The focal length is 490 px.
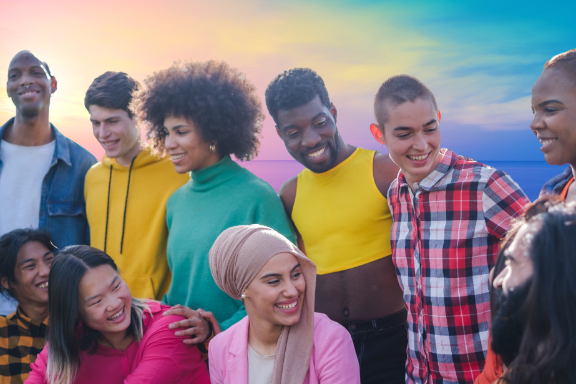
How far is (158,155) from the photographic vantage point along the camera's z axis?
12.8 feet

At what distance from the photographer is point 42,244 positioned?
11.8 feet

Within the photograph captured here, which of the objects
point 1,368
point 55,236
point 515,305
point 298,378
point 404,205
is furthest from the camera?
point 55,236

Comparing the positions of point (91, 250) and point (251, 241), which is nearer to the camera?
point (251, 241)

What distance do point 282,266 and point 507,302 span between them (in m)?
1.19

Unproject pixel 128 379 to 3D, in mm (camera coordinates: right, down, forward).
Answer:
(-877, 1029, 2737)

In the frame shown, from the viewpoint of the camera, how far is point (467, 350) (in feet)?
8.28

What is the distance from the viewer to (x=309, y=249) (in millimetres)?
3437

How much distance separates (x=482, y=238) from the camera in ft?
8.26

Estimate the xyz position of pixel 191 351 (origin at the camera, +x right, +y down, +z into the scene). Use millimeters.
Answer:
(-571, 950, 2952)

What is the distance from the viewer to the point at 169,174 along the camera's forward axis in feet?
12.8

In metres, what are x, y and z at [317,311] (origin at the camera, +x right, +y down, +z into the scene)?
(0.21, 0.83, 3.45)

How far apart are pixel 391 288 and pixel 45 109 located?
3.48 metres

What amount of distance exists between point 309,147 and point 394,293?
1113 mm

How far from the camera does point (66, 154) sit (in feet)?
14.6

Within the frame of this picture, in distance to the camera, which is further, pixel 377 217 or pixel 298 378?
pixel 377 217

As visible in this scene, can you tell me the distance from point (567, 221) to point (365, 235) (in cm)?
178

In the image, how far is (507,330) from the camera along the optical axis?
1581 millimetres

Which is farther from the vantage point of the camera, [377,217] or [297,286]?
[377,217]

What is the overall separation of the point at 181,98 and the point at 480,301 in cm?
243

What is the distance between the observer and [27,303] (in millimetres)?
3532

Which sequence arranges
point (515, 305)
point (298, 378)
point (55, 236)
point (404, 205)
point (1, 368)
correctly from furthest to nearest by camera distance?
1. point (55, 236)
2. point (1, 368)
3. point (404, 205)
4. point (298, 378)
5. point (515, 305)

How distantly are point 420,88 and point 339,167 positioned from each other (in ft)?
2.74
